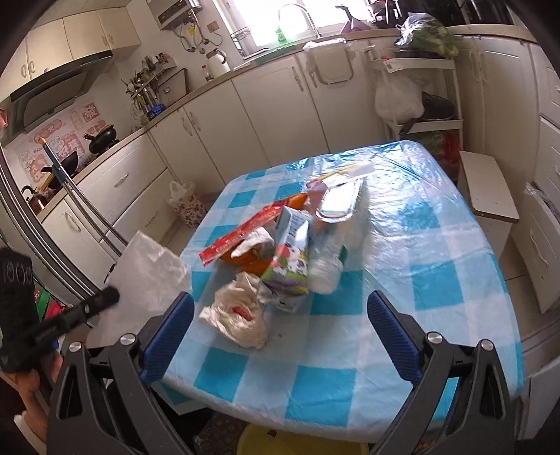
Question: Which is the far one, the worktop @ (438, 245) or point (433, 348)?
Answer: worktop @ (438, 245)

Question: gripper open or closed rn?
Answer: open

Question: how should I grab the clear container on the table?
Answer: Grip it gently around the sides so the clear walls don't get crushed.

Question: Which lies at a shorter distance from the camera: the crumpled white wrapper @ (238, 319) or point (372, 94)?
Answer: crumpled white wrapper @ (238, 319)

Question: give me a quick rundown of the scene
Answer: It's a kitchen with pale cabinets along the walls and a table in the middle under a blue patterned cover. A pile of mixed packaging and crumpled bits sits on the table. Black gripper fingers reach in from the bottom, and a black hand or gripper is at the left beside a whitish bag.

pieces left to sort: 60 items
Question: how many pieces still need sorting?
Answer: There are 60 items left to sort.

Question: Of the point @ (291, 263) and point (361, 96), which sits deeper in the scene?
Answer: point (361, 96)

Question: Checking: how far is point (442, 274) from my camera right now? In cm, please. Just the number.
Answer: 17.9

